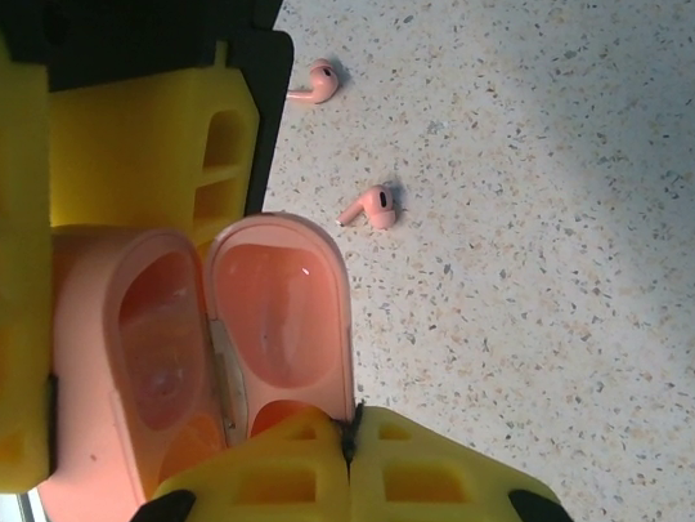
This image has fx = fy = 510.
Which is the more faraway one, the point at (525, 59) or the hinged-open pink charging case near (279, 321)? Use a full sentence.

Between the point at (525, 59) and the hinged-open pink charging case near (279, 321), the one lying at greater depth is the point at (525, 59).

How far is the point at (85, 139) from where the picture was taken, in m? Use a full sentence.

The point at (85, 139) lies at roughly 0.092 meters from the camera.

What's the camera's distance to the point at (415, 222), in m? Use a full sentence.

In camera coordinates, the point at (415, 222) has a depth of 0.256 meters.

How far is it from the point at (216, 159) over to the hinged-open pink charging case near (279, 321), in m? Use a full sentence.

distance from the point at (216, 159) to the hinged-open pink charging case near (279, 321) is roughly 0.038 meters

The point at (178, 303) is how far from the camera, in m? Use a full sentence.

The point at (178, 303) sits 0.079 meters from the camera.

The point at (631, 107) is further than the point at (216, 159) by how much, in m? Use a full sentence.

The offset in depth of the point at (631, 107) relative to the point at (216, 159) is 0.127 meters.

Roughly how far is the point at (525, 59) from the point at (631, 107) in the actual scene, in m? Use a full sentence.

The vector from the point at (525, 59) to the point at (631, 107) has a length of 0.054 meters.

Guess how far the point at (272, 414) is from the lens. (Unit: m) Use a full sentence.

Relative to the camera, the point at (272, 414) sits at a depth of 0.086 meters.

